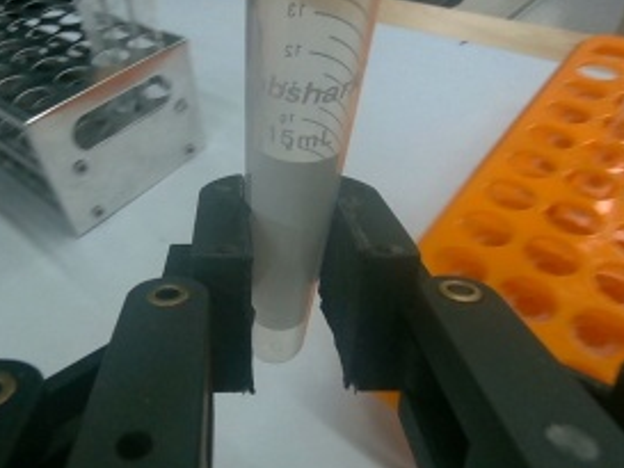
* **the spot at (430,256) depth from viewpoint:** 18.0 cm
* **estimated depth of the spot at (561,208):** 19.7 cm
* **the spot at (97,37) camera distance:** 26.6 cm
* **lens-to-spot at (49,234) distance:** 26.1 cm
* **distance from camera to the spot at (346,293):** 8.4 cm
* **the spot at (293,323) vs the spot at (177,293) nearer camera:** the spot at (177,293)
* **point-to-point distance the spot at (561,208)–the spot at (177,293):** 17.0 cm
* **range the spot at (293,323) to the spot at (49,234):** 21.3 cm
